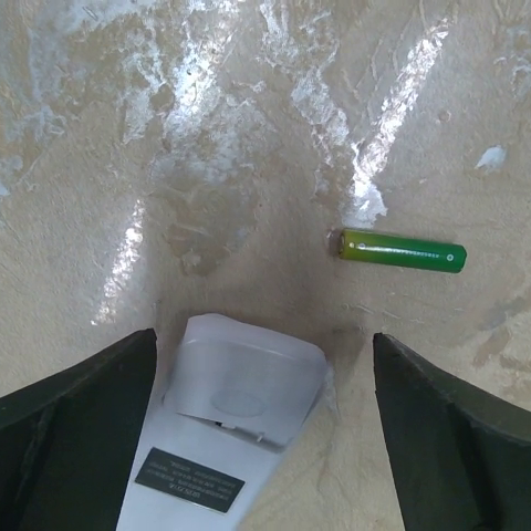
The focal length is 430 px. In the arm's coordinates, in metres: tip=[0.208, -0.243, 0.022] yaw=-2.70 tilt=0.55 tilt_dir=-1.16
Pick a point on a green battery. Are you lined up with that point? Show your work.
Green battery: at (362, 246)
Where the gripper would land: (263, 340)
Error right in the image ≈ 0.033 m
Error up in the image ≈ 0.033 m
Image right, in the arm's axes = (cos(yaw), sin(yaw)) = (cos(-2.70), sin(-2.70)) = (-0.904, -0.427)
Image up, in the arm's axes = (-sin(yaw), cos(yaw)) = (0.427, -0.904)
Move = error right · image right + error up · image up = 0.033 · (-0.904, -0.427) + 0.033 · (0.427, -0.904) = (-0.016, -0.044) m
Target = tip + move = (0.208, -0.243) + (-0.016, -0.044) = (0.192, -0.287) m
Length of the move = √((-0.016)² + (-0.044)²) = 0.047 m
Lined up (within 0.02 m)? 0.047 ≥ 0.02, so no
